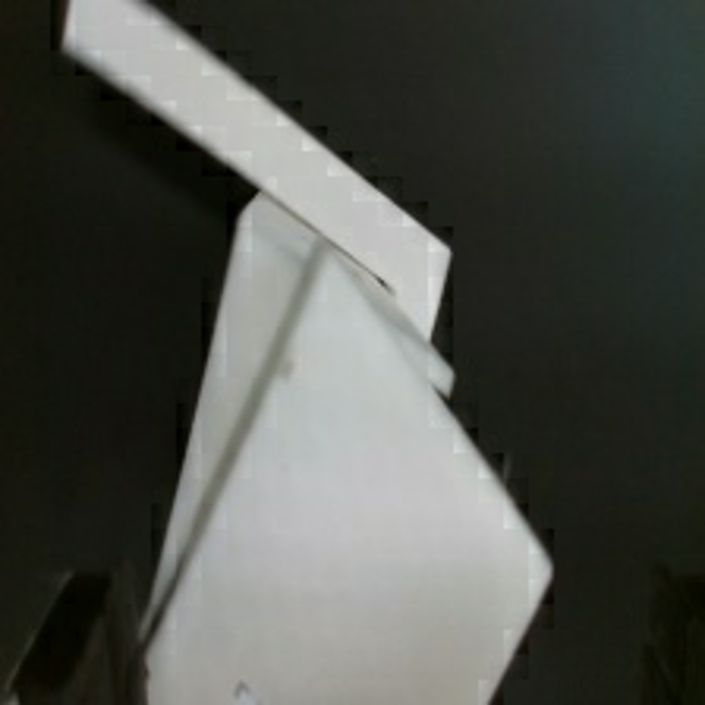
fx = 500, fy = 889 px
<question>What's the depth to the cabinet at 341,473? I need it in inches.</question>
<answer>about 4 inches</answer>
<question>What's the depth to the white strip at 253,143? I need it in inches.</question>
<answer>about 9 inches</answer>
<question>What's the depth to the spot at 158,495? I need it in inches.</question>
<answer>about 10 inches</answer>
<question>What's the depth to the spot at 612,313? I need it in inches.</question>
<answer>about 11 inches</answer>
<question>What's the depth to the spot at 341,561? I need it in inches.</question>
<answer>about 4 inches</answer>
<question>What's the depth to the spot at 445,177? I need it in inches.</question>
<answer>about 10 inches</answer>
